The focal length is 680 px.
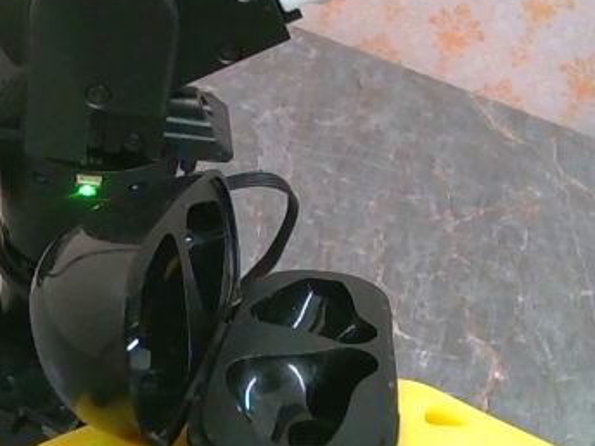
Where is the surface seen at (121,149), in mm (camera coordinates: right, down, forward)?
(-45, -19, 174)

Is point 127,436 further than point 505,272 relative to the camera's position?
No

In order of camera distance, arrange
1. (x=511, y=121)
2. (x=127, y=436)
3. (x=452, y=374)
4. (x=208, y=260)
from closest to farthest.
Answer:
(x=127, y=436) → (x=208, y=260) → (x=452, y=374) → (x=511, y=121)

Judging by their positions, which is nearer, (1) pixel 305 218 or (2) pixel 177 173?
(2) pixel 177 173

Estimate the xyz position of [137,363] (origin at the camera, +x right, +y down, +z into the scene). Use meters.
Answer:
(-0.015, 0.013, 0.064)

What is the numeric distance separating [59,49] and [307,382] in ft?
0.345

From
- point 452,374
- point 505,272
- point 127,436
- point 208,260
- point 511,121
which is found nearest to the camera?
point 127,436

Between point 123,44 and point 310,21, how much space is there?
0.649 m

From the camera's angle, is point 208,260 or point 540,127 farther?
point 540,127

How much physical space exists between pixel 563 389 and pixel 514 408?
0.132 feet

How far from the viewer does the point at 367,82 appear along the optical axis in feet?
2.149

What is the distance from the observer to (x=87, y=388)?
62 mm

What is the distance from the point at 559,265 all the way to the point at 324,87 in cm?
26.2

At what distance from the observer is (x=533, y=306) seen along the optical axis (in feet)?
1.552

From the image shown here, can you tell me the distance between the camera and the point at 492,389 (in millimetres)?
415

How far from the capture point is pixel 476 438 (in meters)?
0.075

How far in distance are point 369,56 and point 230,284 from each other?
630 millimetres

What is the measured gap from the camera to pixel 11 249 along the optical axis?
0.230 metres

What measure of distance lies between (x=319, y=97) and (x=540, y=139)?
0.697ft

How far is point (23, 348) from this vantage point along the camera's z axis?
26.1 cm

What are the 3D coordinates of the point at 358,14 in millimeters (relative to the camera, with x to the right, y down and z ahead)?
(68, -231, 739)

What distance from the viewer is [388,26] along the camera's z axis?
0.733 m

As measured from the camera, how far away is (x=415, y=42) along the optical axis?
73.0 centimetres
